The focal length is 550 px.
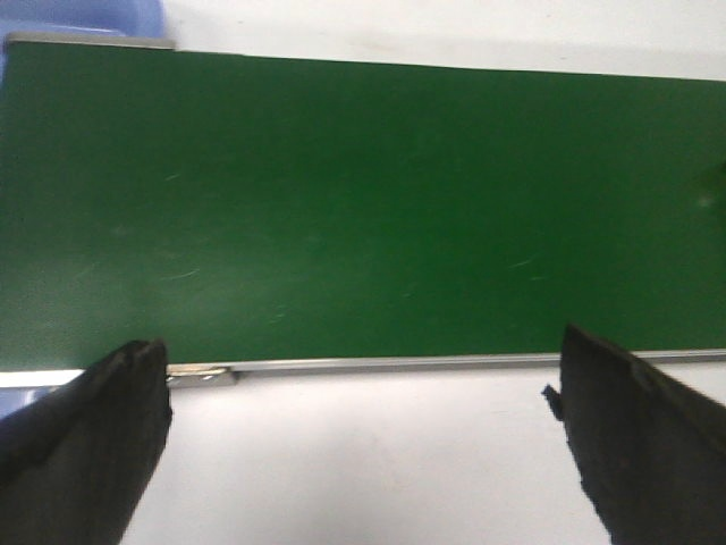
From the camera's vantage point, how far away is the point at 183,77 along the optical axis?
270 millimetres

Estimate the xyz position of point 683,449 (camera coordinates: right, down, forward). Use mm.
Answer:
(40, 25, 71)

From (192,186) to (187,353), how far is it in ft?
0.248

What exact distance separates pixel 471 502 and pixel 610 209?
16.8 centimetres

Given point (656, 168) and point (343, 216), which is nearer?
point (343, 216)

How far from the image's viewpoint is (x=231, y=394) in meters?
0.295

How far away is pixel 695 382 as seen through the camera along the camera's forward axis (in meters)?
0.327

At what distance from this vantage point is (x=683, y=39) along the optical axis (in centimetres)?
41.1

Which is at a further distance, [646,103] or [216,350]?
[646,103]

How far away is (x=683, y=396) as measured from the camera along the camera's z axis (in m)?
0.074

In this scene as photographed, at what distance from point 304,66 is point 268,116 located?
34 millimetres

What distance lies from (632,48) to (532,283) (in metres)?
0.237

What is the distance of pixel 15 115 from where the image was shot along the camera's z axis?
0.830 ft

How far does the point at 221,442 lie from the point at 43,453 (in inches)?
9.43

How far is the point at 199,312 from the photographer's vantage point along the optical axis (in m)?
0.238

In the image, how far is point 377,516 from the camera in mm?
287

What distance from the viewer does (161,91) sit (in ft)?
0.875

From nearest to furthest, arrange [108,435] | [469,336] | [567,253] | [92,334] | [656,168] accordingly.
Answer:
[108,435] → [92,334] → [469,336] → [567,253] → [656,168]

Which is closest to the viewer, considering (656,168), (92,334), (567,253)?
(92,334)

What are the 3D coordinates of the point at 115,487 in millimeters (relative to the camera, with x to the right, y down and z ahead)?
(-35, 34, 79)

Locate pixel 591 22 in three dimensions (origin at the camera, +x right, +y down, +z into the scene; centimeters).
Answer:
(16.3, -16.2, 40.3)

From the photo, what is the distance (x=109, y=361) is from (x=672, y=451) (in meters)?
0.078

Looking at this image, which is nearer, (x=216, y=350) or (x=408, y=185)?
(x=216, y=350)
